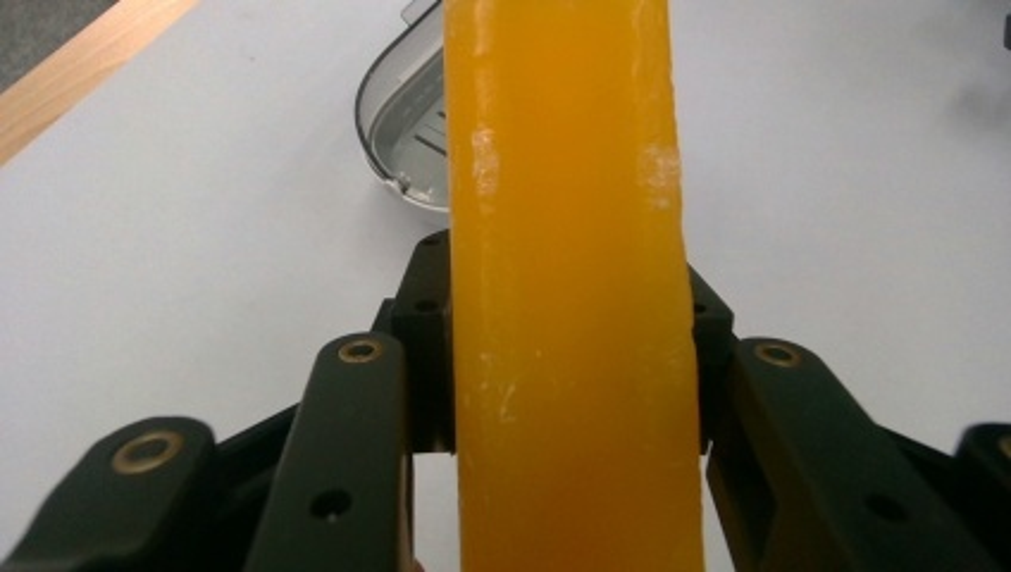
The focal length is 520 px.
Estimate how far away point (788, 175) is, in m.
0.26
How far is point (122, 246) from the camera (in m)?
0.26
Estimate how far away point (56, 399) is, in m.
0.23
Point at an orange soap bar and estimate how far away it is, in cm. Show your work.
Location: (573, 351)
Opposite edges: (454, 289), (688, 281)
Size in the image = √((688 - 454)² + (289 - 281)²) = 234 px
Real size ≈ 3.5 cm
Depth = focal length · real size / size in the image = 520 · 3.5 / 234 = 7.8 cm
